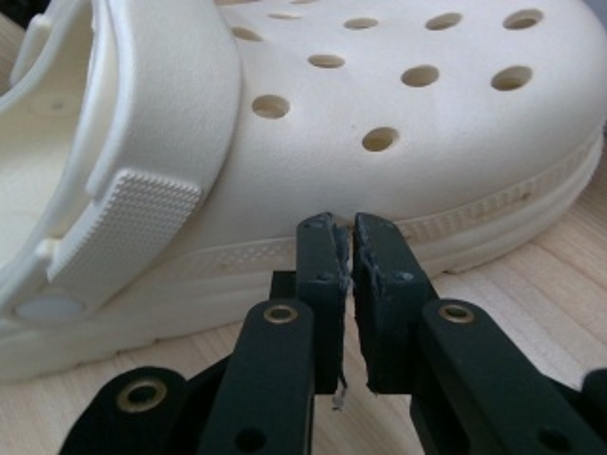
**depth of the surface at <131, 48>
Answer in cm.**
7.3 centimeters

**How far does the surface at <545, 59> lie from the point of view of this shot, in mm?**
97 millimeters

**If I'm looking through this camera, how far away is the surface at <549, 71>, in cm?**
9.6 centimeters

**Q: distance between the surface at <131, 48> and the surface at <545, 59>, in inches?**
3.6 inches

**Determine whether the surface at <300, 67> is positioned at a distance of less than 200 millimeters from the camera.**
Yes

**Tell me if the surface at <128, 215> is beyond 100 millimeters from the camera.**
No

